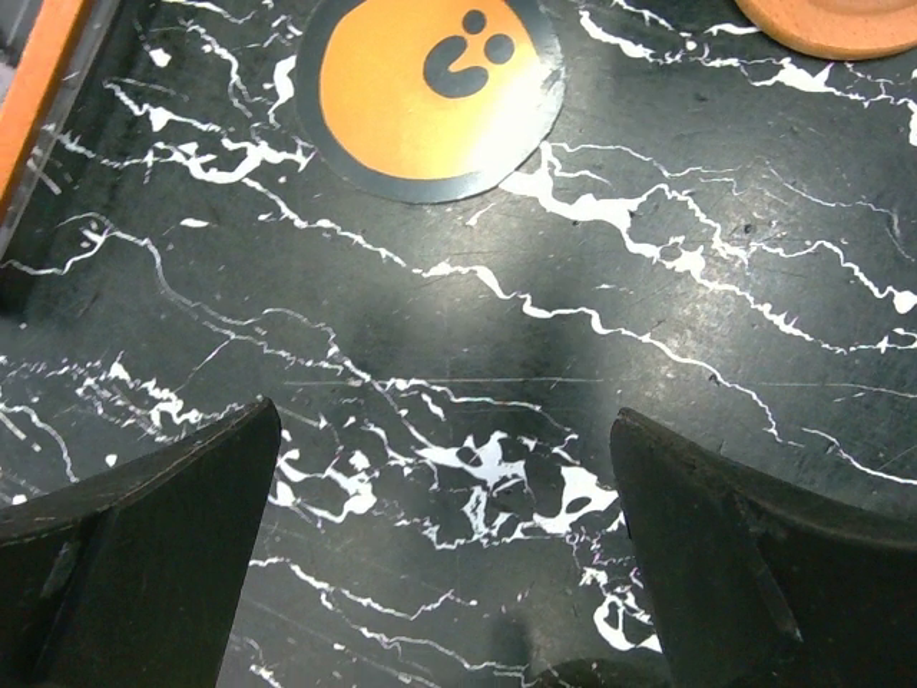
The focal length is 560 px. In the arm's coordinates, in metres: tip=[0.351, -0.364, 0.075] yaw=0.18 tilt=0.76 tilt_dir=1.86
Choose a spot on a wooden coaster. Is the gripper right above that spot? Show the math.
Wooden coaster: at (833, 29)
Where the gripper would land: (459, 383)
Offset right in the image ~ 0.112 m
Offset up in the image ~ 0.112 m
Image right, in the arm's axes = (cos(yaw), sin(yaw)) = (cos(0.18), sin(0.18)) = (0.984, 0.179)
Image up, in the arm's axes = (-sin(yaw), cos(yaw)) = (-0.179, 0.984)
Move = offset right * image right + offset up * image up = 0.112 * (0.984, 0.179) + 0.112 * (-0.179, 0.984) = (0.090, 0.130) m
Goal = tip + move = (0.351, -0.364) + (0.090, 0.130) = (0.441, -0.234) m
Distance to move = sqrt(0.090**2 + 0.130**2) = 0.158 m
Lined up (within 0.02 m)? 0.158 >= 0.02, so no
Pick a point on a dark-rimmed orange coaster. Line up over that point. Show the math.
Dark-rimmed orange coaster: at (427, 99)
Where the gripper would land: (459, 383)
Offset right in the image ~ -0.012 m
Offset up in the image ~ 0.098 m
Image right, in the arm's axes = (cos(yaw), sin(yaw)) = (cos(0.18), sin(0.18)) = (0.984, 0.179)
Image up, in the arm's axes = (-sin(yaw), cos(yaw)) = (-0.179, 0.984)
Move = offset right * image right + offset up * image up = -0.012 * (0.984, 0.179) + 0.098 * (-0.179, 0.984) = (-0.029, 0.094) m
Goal = tip + move = (0.351, -0.364) + (-0.029, 0.094) = (0.322, -0.270) m
Distance to move = sqrt((-0.029)**2 + 0.094**2) = 0.098 m
Lined up before the move (within 0.02 m)? 0.098 >= 0.02, so no
